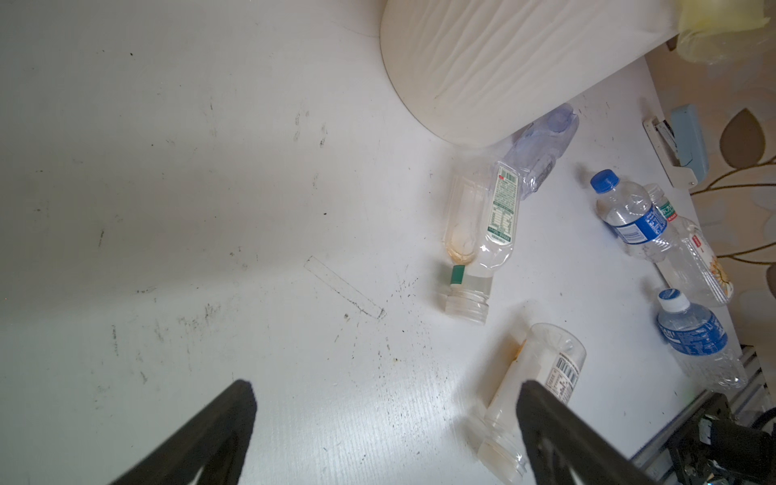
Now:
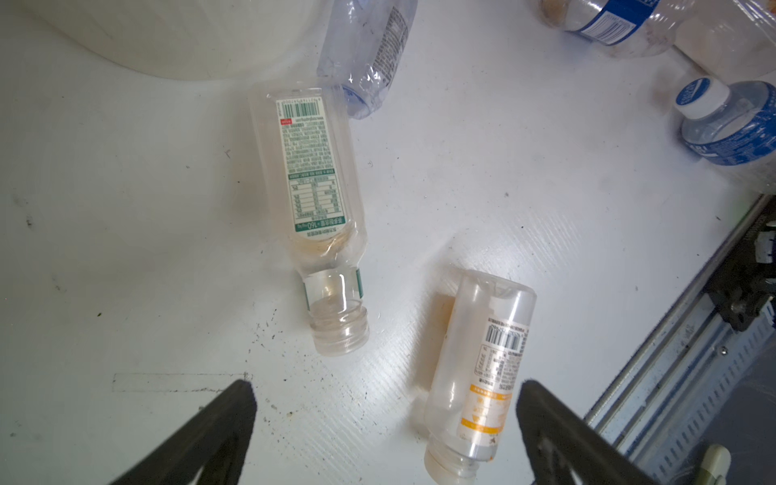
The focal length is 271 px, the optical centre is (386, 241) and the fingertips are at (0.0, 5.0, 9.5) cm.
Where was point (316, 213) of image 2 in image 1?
[500, 228]
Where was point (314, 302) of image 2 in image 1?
[467, 275]
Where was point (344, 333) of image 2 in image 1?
[476, 306]
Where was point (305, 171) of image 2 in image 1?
[501, 204]
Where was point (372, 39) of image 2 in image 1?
[538, 164]
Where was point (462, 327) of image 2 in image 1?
[535, 354]
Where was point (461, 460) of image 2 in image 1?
[518, 456]
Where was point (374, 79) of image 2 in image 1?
[533, 184]
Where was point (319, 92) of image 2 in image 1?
[517, 174]
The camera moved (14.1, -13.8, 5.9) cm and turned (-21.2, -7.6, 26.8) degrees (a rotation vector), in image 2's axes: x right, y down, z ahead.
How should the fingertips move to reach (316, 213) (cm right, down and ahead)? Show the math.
In image 1: (500, 228)
Lens distortion: small
With the camera's turn undone = (500, 228) rotated by (21.2, 7.6, -26.8) degrees = (515, 46)
Disparity in x = 515 - 316 = 199 px
Pixels from centre = 515 - 386 = 129 px
Depth = (focal length * move right - pixels from centre * move ahead) / disparity = (271 * 14.1 - 129 * 5.9) / 199 = (3821.1 - 761.1) / 199 = 3060 / 199 = 15.4 cm
Right of the camera = (x - centre x) * depth / focal length = (316 - 386) * 15.4 / 271 = -4.0 cm
Down from the camera = (y - centre y) * depth / focal length = (213 - 241) * 15.4 / 271 = -1.6 cm
Offset = (right, down, depth) - fingertips = (-4.0, -1.6, 15.4) - (0.0, 5.0, 9.5) = (-4.0, -6.6, 5.9) cm
If I closed now, would that point be between the fingertips? no
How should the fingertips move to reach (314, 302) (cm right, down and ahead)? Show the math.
In image 1: (467, 275)
Lens distortion: small
With the camera's turn undone = (467, 275) rotated by (21.2, 7.6, -26.8) degrees = (495, 122)
Disparity in x = 495 - 314 = 181 px
Pixels from centre = 495 - 386 = 109 px
Depth = (focal length * move right - pixels from centre * move ahead) / disparity = (271 * 14.1 - 109 * 5.9) / 181 = (3821.1 - 643.1) / 181 = 3178 / 181 = 17.6 cm
Right of the camera ≈ -4.7 cm
Down from the camera ≈ 3.7 cm
Offset = (right, down, depth) - fingertips = (-4.7, 3.7, 17.6) - (0.0, 5.0, 9.5) = (-4.7, -1.3, 8.1) cm
If I closed now, would that point be between the fingertips? no
